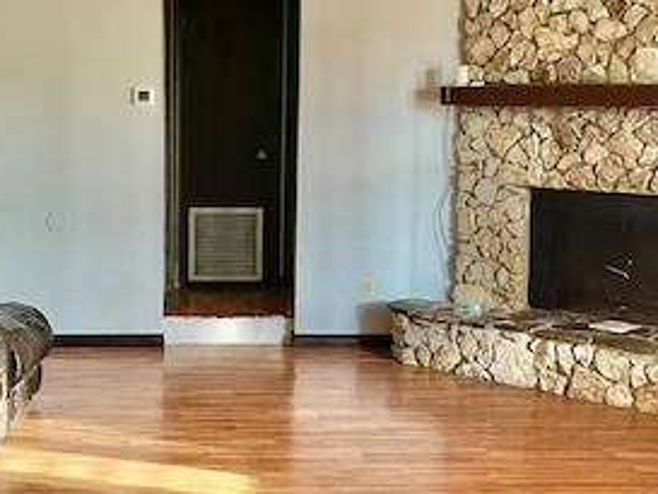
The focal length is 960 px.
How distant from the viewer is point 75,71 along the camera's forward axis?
5738 millimetres

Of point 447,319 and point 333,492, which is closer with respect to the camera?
point 333,492

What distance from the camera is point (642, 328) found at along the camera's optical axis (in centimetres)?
548

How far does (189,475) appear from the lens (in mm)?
3940

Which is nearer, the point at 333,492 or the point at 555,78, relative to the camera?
the point at 333,492

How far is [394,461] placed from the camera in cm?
419

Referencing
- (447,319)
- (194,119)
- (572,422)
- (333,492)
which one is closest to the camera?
(333,492)

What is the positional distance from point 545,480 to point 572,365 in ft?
4.31

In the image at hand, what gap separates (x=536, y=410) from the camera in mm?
4988

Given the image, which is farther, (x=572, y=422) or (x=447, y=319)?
(x=447, y=319)

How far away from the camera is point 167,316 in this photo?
611 centimetres

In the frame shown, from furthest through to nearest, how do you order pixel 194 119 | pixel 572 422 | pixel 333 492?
pixel 194 119
pixel 572 422
pixel 333 492

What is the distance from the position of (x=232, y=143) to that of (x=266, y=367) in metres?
2.35

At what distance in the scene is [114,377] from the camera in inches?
210

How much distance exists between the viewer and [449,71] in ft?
19.8

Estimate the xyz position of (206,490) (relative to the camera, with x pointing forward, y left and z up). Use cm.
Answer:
(380, 49, -95)

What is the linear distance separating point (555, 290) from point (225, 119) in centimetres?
289

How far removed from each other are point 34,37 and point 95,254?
136cm

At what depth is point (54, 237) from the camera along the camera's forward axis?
584 centimetres

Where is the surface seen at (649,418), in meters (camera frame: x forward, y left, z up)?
(4.93, -1.59, -0.85)

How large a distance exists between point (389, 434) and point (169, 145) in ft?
9.69

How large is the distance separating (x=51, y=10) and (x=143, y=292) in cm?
180

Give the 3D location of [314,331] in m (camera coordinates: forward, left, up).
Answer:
(6.16, 0.10, -0.53)
